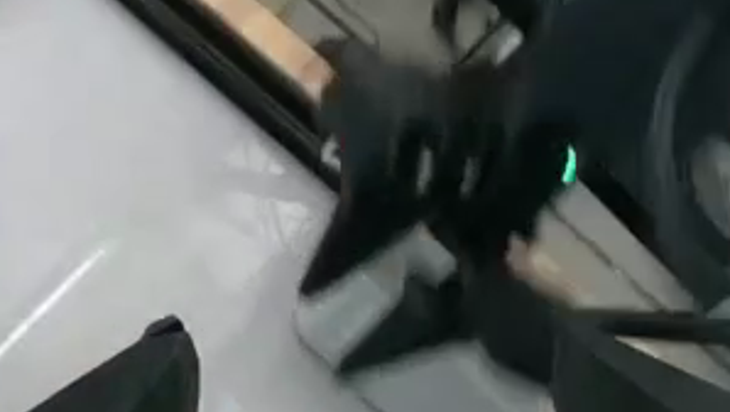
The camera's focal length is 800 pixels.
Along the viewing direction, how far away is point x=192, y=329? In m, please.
0.498 m
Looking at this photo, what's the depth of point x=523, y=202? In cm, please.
32.6 cm
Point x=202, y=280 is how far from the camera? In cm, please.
53.0 cm
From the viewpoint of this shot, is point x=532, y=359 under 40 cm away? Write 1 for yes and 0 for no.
1
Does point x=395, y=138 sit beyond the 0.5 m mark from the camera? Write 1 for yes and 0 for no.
0
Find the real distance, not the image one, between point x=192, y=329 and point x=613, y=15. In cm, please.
32.4 cm
